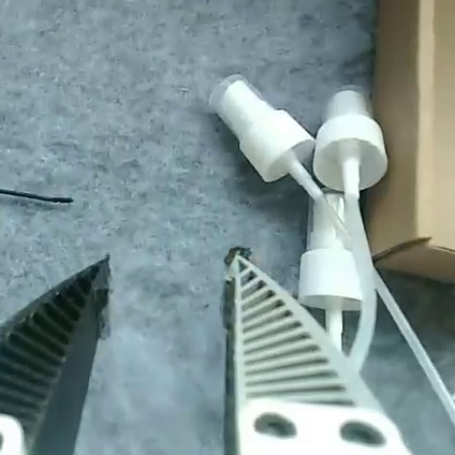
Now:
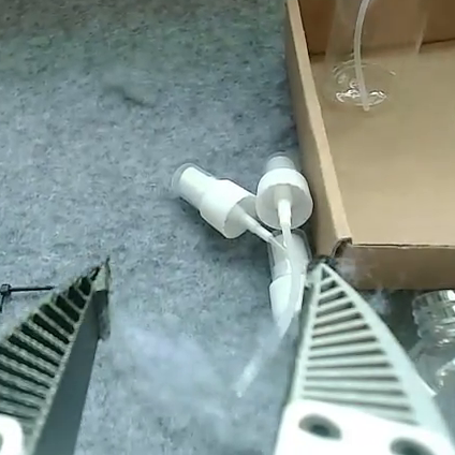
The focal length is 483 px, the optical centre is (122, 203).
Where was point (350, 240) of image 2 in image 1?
[429, 240]
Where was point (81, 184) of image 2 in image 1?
[95, 68]
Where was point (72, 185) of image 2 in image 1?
[83, 68]
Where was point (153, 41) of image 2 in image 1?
out of view
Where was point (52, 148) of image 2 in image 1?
[62, 10]
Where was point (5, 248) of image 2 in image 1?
out of view
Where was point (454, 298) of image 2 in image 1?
out of view
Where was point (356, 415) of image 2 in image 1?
on the gripper
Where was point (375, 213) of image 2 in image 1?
[439, 183]
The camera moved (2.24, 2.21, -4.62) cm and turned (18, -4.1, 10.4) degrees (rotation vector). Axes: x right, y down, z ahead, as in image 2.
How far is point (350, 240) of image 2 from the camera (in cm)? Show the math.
Same point in image 1: (429, 240)
Lens distortion: small
Corrected for the turn = (429, 240) rotated by (-18, 4.1, -10.4) degrees = (517, 339)
Shift in x = 517 - 350 = 167 px
Pixels from centre = 517 - 122 = 395 px
Depth = (focal length * move right - pixels from centre * move ahead) / shift = (483 * 2.24 - 395 * (-4.62)) / 167 = (1081.92 - (-1824.9)) / 167 = 2906.82 / 167 = 17.4 cm
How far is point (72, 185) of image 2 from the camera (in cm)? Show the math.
Same point in image 1: (83, 68)
Lens distortion: small
Corrected for the turn = (83, 68) rotated by (-18, 4.1, -10.4) degrees = (109, 228)
Shift in y = 228 - 185 = 43 px
Pixels from centre = 228 - 203 = 25 px
Depth = (focal length * move down - pixels from centre * move ahead) / shift = (483 * 2.21 - 25 * (-4.62)) / 43 = (1067.43 - (-115.5)) / 43 = 1182.93 / 43 = 27.5 cm
